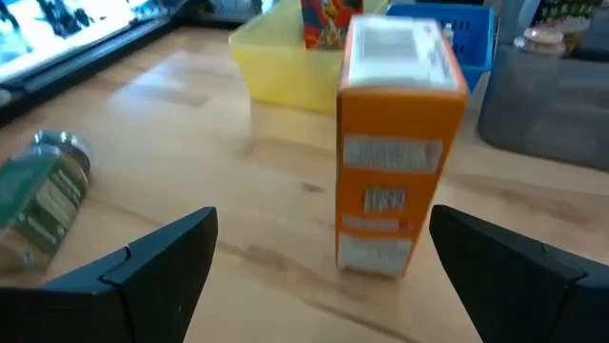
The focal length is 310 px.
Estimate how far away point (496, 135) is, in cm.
25.4
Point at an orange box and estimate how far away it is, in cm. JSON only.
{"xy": [402, 87], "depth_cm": 9.9}
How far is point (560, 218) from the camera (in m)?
0.21
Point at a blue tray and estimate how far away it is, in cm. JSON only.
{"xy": [470, 18], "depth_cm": 34.5}
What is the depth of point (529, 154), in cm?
24.9
